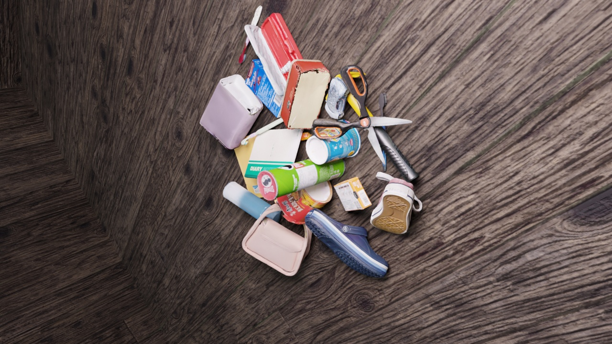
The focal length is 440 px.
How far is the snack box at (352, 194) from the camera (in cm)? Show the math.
Edges: (347, 179), (361, 209)
True span across the view ~ 8.3 cm
Apparent span = sqrt((361 - 347)**2 + (209 - 179)**2) = 33 px
Depth = focal length * true span / apparent span = 440 * 8.3 / 33 = 110.7 cm
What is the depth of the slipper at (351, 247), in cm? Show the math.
Edges: (312, 209), (383, 276)
True span across the view ~ 25.4 cm
Apparent span = sqrt((383 - 312)**2 + (276 - 209)**2) = 98 px
Depth = focal length * true span / apparent span = 440 * 25.4 / 98 = 114.0 cm
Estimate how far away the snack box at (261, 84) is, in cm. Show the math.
Edges: (249, 67), (279, 115)
True span across the view ~ 15.9 cm
Apparent span = sqrt((279 - 249)**2 + (115 - 67)**2) = 57 px
Depth = focal length * true span / apparent span = 440 * 15.9 / 57 = 122.7 cm
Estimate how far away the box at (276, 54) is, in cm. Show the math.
Edges: (246, 24), (283, 95)
True span across the view ~ 20.3 cm
Apparent span = sqrt((283 - 246)**2 + (95 - 24)**2) = 80 px
Depth = focal length * true span / apparent span = 440 * 20.3 / 80 = 111.7 cm
